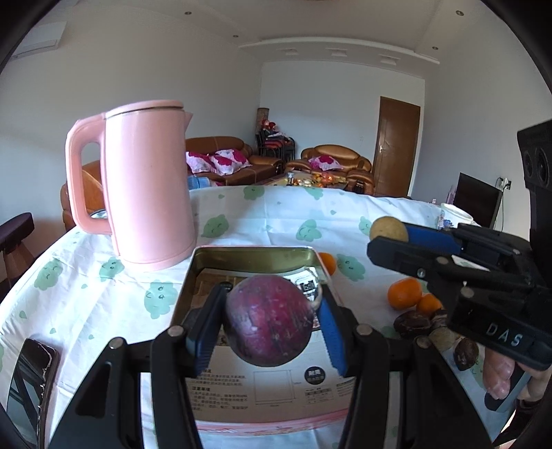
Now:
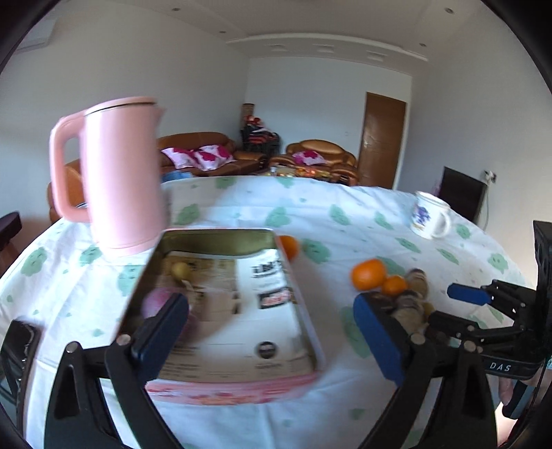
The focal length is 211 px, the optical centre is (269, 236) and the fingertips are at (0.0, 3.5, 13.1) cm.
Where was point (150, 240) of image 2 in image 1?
[179, 255]
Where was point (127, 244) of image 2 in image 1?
[153, 259]
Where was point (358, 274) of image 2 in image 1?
[396, 292]
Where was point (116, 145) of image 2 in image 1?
[142, 151]
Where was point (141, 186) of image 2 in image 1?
[169, 195]
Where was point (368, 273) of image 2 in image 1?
[405, 292]
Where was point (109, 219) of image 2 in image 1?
[133, 231]
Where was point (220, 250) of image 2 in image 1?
[255, 267]
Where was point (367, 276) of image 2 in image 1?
[404, 295]
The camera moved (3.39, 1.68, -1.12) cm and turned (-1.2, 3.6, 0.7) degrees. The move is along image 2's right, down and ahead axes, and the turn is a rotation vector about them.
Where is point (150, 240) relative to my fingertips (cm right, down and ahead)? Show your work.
In image 1: (179, 255)
Lens distortion: too large to triangulate
Depth ~ 29.2 cm
Right of the camera ~ -18.6 cm
Down from the camera ~ 0.7 cm
Offset = (right, down, depth) - fingertips = (-18.6, 0.7, 29.2) - (0.0, 3.5, 13.1) = (-18.6, -2.8, 16.1) cm
Between the fingers? no
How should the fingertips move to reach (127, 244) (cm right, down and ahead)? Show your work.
In image 1: (153, 259)
Lens distortion: too large to triangulate
Depth ~ 26.5 cm
Right of the camera ~ -21.5 cm
Down from the camera ~ 1.2 cm
Offset = (right, down, depth) - fingertips = (-21.5, 1.2, 26.5) - (0.0, 3.5, 13.1) = (-21.5, -2.3, 13.4) cm
Between the fingers? no
